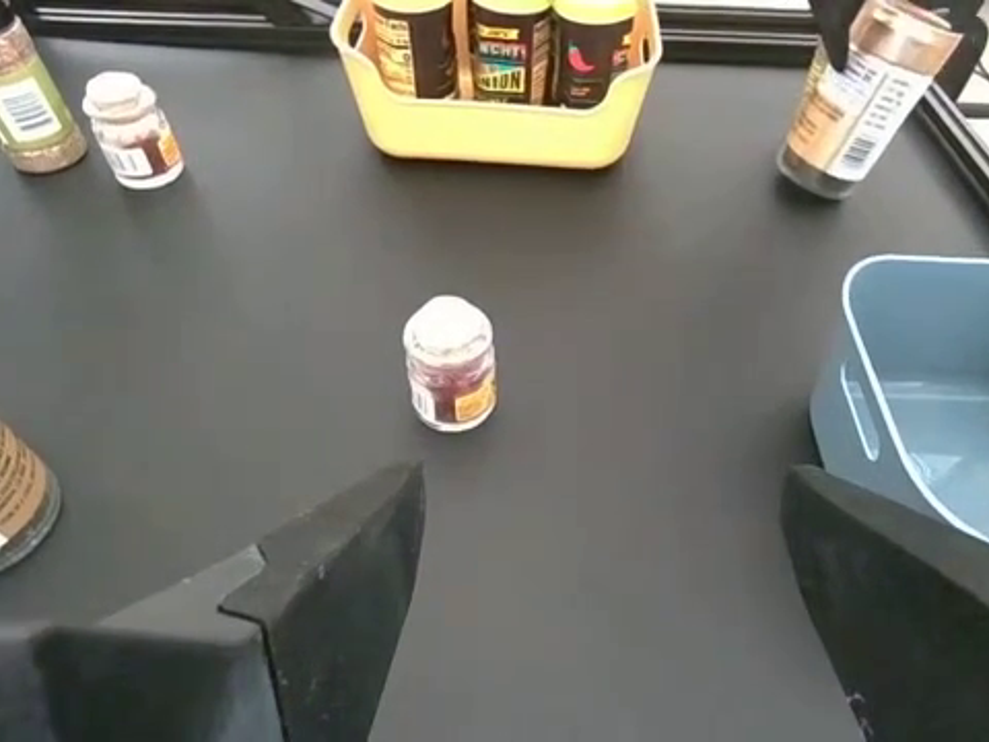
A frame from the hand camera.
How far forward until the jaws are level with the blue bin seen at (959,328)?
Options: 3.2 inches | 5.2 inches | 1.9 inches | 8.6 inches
8.6 inches
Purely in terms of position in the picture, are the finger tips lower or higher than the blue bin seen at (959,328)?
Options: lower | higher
lower
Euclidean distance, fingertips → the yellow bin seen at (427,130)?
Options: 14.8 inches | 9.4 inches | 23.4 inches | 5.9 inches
14.8 inches
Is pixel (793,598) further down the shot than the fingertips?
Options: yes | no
yes
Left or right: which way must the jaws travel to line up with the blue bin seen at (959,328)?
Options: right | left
right
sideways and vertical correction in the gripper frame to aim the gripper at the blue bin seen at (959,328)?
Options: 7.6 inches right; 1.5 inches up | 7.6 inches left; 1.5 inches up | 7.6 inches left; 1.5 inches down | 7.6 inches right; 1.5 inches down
7.6 inches right; 1.5 inches down
